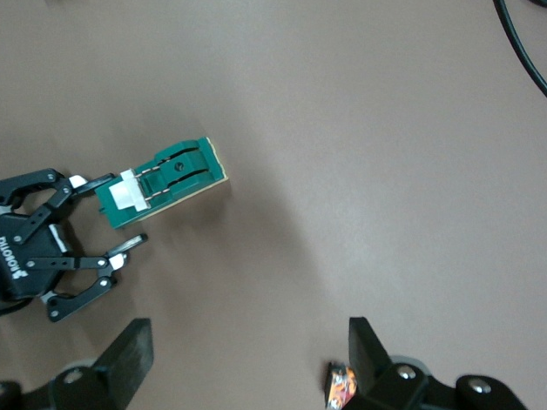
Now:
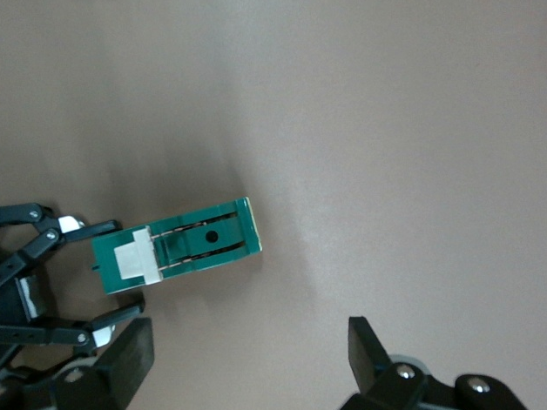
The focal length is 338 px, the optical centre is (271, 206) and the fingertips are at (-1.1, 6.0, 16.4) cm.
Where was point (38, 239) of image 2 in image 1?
[57, 194]
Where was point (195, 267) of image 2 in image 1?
[173, 196]
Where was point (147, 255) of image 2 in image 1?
[134, 188]
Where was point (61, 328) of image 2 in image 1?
[85, 257]
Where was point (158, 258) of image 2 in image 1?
[144, 192]
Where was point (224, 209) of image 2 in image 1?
[186, 145]
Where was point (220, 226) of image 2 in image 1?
[184, 158]
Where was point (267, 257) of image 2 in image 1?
[235, 184]
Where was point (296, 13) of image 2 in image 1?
out of view
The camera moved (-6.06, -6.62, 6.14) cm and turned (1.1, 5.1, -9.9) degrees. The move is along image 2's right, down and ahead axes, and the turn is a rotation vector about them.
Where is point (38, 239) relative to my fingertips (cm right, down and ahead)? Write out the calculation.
Match in image 1: (57, 194)
Lens distortion: small
Without the rotation = (57, 194) rotated by (-1.1, -5.1, 9.9) degrees = (18, 158)
Parallax in y = 158 - 239 = -81 px
Pixels from centre = 158 - 206 = -48 px
Depth = (focal length · move down - pixels from centre · move ahead) / parallax = (338 · (-6.62) - (-48) · 6.14) / (-81) = (-2237.56 - (-294.72)) / (-81) = -1942.84 / (-81) = 24.0 cm
Right of the camera ≈ -16.7 cm
Down from the camera ≈ 2.4 cm
From the fingertips = (right, down, depth) - fingertips = (-16.7, 2.4, 24.0) - (-1.1, 6.0, 16.4) = (-15.6, -3.6, 7.6) cm
If I closed now, would that point be between the fingertips? no
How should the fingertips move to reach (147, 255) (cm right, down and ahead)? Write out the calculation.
Match in image 1: (134, 188)
Lens distortion: small
Without the rotation = (134, 188) rotated by (-1.1, -5.1, 9.9) degrees = (103, 167)
Parallax in y = 167 - 255 = -88 px
Pixels from centre = 167 - 206 = -39 px
Depth = (focal length · move down - pixels from centre · move ahead) / parallax = (338 · (-6.62) - (-39) · 6.14) / (-88) = (-2237.56 - (-239.46)) / (-88) = -1998.1 / (-88) = 22.7 cm
Right of the camera = (x - centre x) · depth / focal length = (147 - 271) · 22.7 / 338 = -8.3 cm
Down from the camera = (y - centre y) · depth / focal length = (255 - 206) · 22.7 / 338 = 3.3 cm
From the fingertips = (right, down, depth) - fingertips = (-8.3, 3.3, 22.7) - (-1.1, 6.0, 16.4) = (-7.2, -2.7, 6.3) cm
If I closed now, would that point be between the fingertips? no
